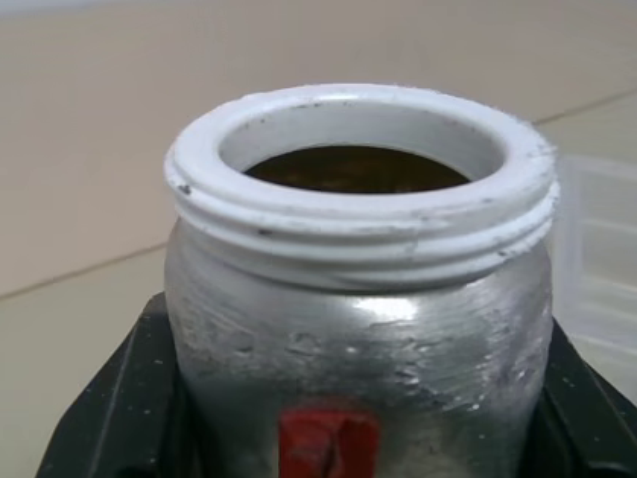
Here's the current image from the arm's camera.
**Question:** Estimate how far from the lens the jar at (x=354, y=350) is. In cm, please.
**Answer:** Approximately 5.5 cm

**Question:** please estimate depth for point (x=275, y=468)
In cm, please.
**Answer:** Approximately 6.2 cm

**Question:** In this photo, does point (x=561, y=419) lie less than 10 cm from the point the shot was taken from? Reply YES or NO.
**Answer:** YES

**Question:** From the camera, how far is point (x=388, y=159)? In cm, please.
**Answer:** Approximately 7.6 cm

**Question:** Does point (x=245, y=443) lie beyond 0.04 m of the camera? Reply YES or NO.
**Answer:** YES

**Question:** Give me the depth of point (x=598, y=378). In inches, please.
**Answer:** Approximately 2.8 in

